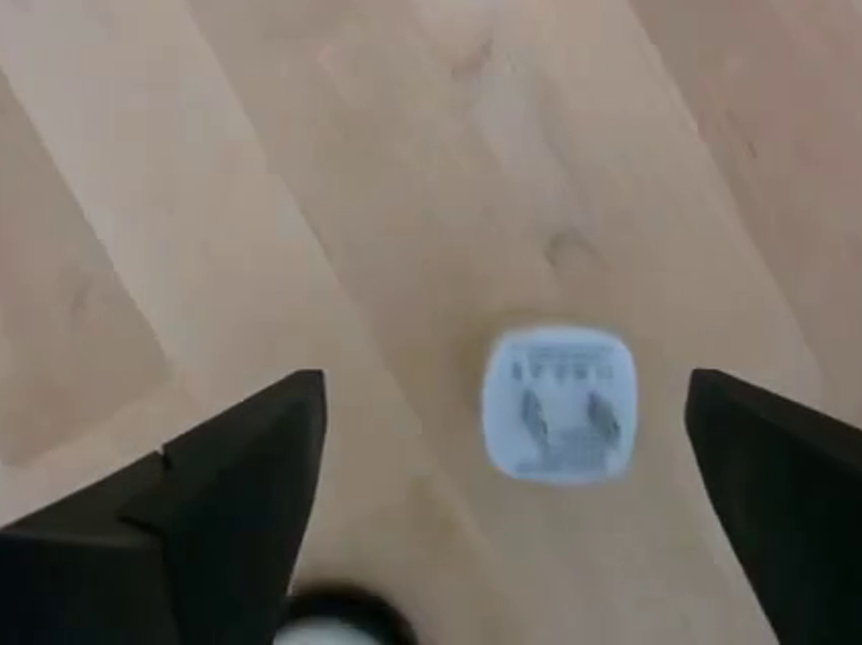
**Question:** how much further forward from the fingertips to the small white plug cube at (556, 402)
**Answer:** It's 1.2 in.

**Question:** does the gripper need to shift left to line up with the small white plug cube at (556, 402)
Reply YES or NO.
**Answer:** NO

